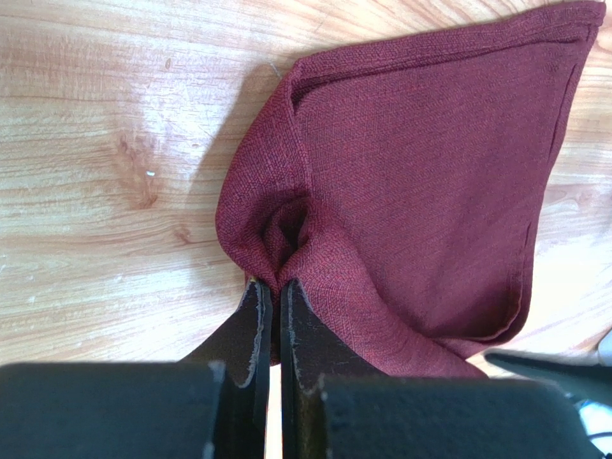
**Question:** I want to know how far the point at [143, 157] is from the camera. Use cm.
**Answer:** around 12.5 cm

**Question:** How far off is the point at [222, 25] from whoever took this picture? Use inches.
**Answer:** around 4.7 in

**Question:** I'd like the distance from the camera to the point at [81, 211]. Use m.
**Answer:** around 0.121 m

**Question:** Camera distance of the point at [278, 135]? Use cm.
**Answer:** around 14.1 cm

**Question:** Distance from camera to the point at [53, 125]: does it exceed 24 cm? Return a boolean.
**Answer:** false

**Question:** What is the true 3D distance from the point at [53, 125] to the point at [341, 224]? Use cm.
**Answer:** around 11.4 cm

